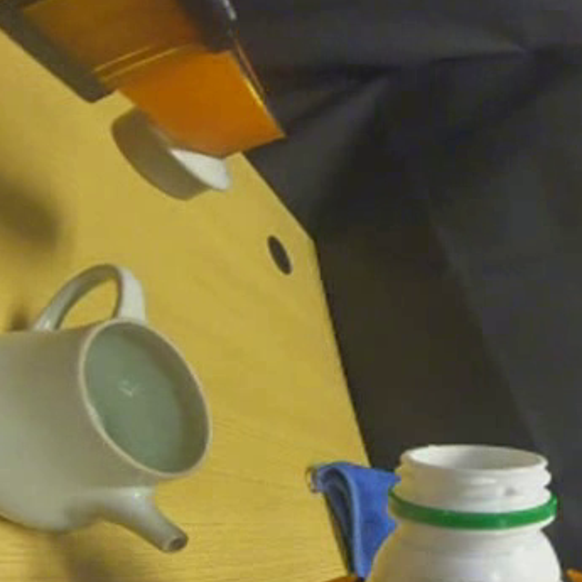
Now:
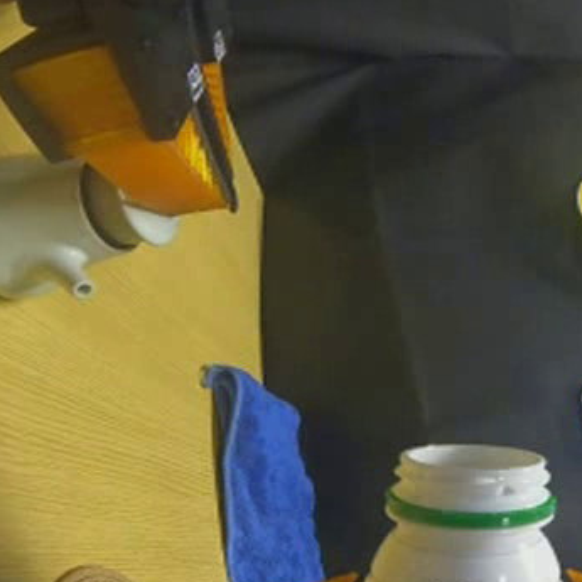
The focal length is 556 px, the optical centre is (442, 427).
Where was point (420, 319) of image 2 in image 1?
[522, 365]
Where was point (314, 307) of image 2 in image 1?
[402, 368]
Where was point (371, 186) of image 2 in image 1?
[430, 218]
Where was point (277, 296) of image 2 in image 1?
[359, 360]
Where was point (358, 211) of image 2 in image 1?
[423, 250]
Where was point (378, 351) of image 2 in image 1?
[484, 408]
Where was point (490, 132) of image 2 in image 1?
[539, 137]
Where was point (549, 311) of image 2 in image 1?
out of view
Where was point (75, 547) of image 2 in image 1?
out of view
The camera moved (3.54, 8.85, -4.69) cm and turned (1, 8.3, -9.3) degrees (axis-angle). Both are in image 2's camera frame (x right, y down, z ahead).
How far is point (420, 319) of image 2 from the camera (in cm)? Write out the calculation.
In image 1: (522, 365)
Lens distortion: too large to triangulate
Depth by eye: about 65.3 cm
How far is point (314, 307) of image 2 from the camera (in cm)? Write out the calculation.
In image 1: (402, 368)
Lens distortion: too large to triangulate
Depth by eye: about 65.7 cm
